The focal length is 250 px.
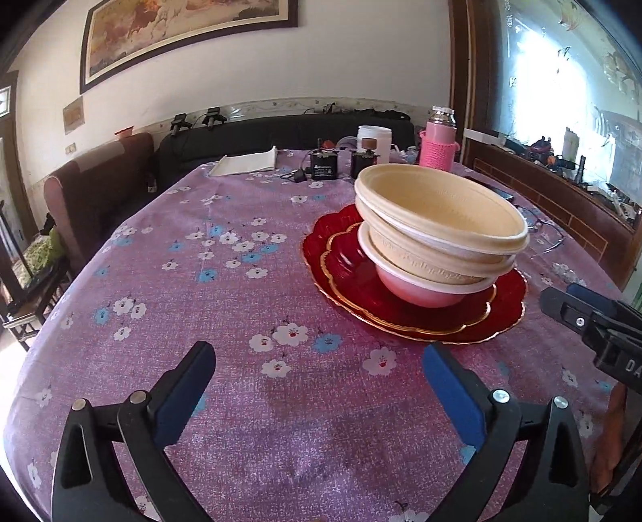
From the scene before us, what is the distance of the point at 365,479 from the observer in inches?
3.60

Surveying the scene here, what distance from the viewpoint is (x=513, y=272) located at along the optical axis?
0.600ft

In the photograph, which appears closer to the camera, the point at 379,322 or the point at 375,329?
the point at 379,322

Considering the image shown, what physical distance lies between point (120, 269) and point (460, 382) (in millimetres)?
353

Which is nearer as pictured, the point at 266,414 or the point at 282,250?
the point at 266,414

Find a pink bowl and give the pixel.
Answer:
[422,291]

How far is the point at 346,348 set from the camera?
174 mm

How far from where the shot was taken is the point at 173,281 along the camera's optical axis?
0.234 meters

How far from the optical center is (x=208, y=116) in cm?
135.6

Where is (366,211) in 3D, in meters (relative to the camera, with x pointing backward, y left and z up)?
(-0.164, -0.031, 0.034)

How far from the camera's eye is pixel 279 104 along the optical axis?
1495mm

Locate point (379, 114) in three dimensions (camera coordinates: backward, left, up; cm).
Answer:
(-151.3, -41.3, 104.5)

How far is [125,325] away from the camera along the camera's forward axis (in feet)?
0.580

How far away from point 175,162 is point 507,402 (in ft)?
5.893

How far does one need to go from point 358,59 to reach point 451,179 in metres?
1.790

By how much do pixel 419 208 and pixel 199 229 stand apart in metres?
0.292

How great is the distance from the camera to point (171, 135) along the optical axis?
132.5 centimetres

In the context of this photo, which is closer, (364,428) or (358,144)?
(364,428)
